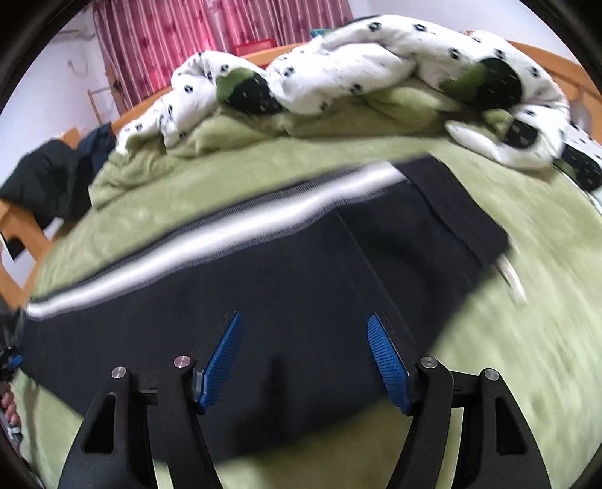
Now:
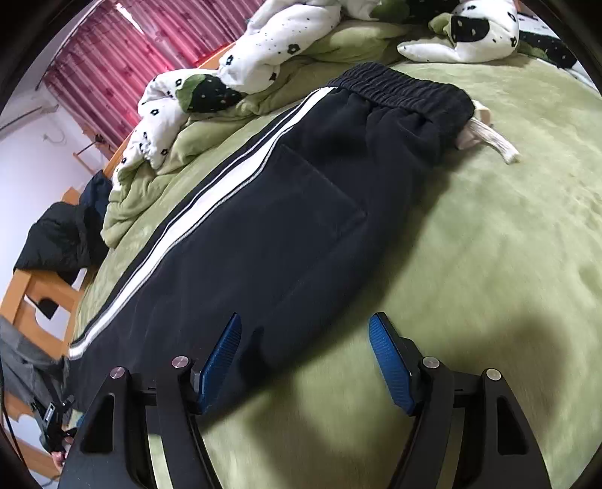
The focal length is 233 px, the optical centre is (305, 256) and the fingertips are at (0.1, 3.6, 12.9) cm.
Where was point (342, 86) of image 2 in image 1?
[413, 181]
